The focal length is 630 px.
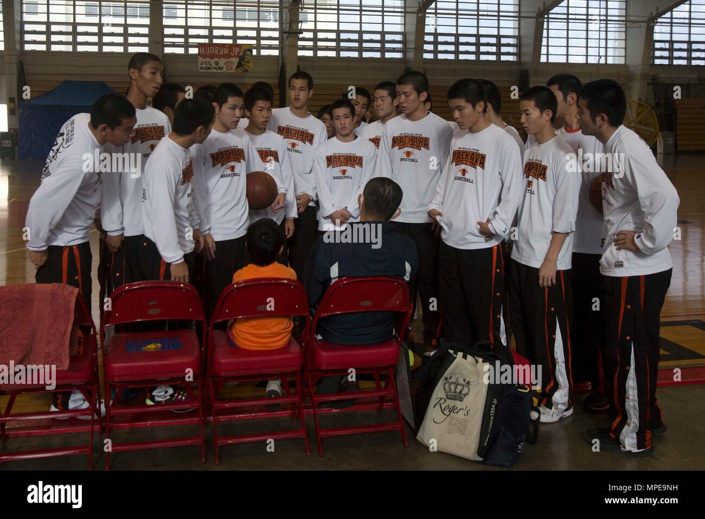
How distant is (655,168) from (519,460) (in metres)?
1.47

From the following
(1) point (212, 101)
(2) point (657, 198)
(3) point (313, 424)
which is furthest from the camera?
(1) point (212, 101)

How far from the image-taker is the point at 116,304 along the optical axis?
2883 millimetres

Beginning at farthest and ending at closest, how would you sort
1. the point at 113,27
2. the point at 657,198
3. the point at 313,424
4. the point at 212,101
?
the point at 113,27 → the point at 212,101 → the point at 313,424 → the point at 657,198

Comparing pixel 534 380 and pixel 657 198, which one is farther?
pixel 534 380

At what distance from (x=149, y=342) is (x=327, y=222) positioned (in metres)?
1.99

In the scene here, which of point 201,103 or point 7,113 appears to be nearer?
point 201,103

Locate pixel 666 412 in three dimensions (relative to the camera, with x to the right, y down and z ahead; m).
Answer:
(1.73, 0.84, 3.49)

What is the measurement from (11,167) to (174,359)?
1853 cm

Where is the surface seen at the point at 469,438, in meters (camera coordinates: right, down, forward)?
(0.54, 0.83, 2.94)

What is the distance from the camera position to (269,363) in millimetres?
2973

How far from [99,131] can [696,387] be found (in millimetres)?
3728

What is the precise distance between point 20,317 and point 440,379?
6.35 ft

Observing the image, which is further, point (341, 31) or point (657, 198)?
point (341, 31)

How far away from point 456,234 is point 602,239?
2.73 ft

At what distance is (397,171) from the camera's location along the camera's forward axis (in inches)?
183

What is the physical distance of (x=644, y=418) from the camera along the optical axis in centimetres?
301

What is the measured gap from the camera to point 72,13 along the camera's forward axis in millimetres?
20734

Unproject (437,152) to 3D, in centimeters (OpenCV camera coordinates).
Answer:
(62, -77, 461)

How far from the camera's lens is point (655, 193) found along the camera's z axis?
281 centimetres

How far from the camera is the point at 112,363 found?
2.81 m

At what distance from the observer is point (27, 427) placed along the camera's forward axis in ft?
10.8

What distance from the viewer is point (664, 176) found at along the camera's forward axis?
284 centimetres
